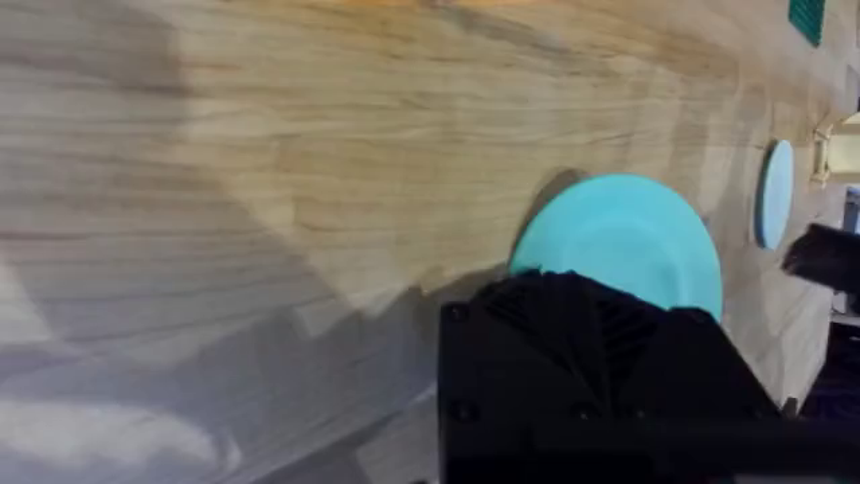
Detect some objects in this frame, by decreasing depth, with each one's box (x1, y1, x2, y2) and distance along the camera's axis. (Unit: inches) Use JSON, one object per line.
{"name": "light blue plate", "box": [755, 140, 794, 250], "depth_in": 20.0}
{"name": "light blue plate", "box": [508, 175, 723, 321], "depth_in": 7.5}

